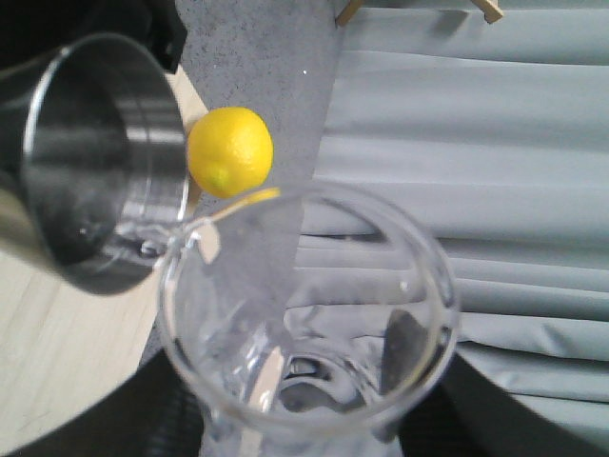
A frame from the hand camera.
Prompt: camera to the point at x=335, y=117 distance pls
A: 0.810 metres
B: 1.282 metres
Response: A: 0.810 metres

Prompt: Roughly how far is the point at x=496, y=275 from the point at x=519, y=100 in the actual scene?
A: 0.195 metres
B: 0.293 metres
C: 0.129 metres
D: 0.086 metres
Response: B: 0.293 metres

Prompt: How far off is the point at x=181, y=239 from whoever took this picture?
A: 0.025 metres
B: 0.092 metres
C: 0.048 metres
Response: B: 0.092 metres

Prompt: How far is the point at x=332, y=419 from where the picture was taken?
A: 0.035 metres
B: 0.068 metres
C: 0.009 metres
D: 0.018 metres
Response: B: 0.068 metres

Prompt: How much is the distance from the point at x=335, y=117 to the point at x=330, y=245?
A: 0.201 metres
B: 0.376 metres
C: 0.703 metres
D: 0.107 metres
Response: C: 0.703 metres

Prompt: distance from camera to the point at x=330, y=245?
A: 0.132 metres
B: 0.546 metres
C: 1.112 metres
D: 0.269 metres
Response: A: 0.132 metres

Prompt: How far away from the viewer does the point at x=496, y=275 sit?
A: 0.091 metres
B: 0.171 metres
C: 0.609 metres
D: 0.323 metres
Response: C: 0.609 metres

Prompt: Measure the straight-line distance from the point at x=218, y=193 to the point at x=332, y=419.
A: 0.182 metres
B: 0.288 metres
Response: B: 0.288 metres

